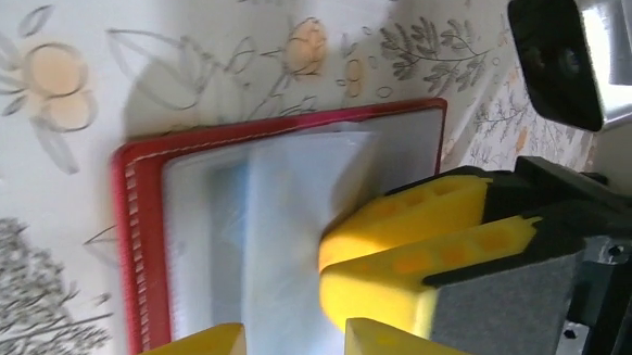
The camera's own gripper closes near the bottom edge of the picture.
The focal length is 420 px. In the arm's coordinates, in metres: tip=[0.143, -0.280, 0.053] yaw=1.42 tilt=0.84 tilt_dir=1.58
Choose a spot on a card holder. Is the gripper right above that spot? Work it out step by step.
Card holder: pixel (138, 251)
Going straight down, the gripper lands at: (201, 284)
Error right in the image ≈ -0.016 m
Error up in the image ≈ 0.016 m
Image right, in the arm's axes = (cos(yaw), sin(yaw)) = (cos(1.42), sin(1.42)) = (0.150, 0.989)
Image up, in the arm's axes = (-sin(yaw), cos(yaw)) = (-0.989, 0.150)
Move = error right × image right + error up × image up = -0.016 × (0.150, 0.989) + 0.016 × (-0.989, 0.150) = (-0.018, -0.013) m
Target = tip + move = (0.143, -0.280) + (-0.018, -0.013) = (0.125, -0.293) m
Length of the move = √((-0.018)² + (-0.013)²) = 0.022 m
Lined up (within 0.02 m)? 0.022 ≥ 0.02, so no
